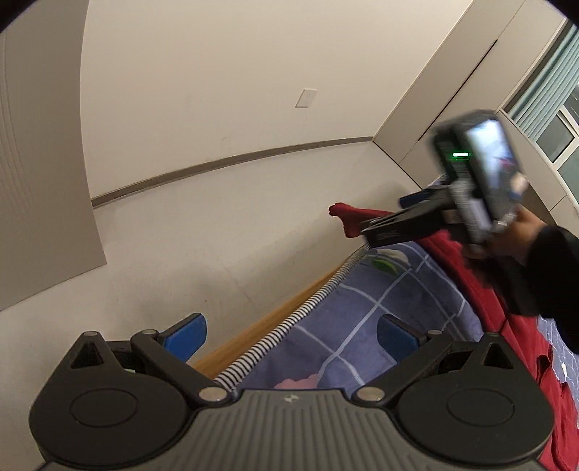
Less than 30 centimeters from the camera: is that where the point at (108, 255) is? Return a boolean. False
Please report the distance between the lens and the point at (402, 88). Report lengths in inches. 53.5 inches
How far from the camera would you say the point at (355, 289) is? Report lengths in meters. 0.220 meters
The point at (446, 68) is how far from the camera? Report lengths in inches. 46.4 inches
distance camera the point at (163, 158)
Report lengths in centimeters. 74.9 centimeters
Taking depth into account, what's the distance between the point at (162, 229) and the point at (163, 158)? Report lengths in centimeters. 23.3 centimeters
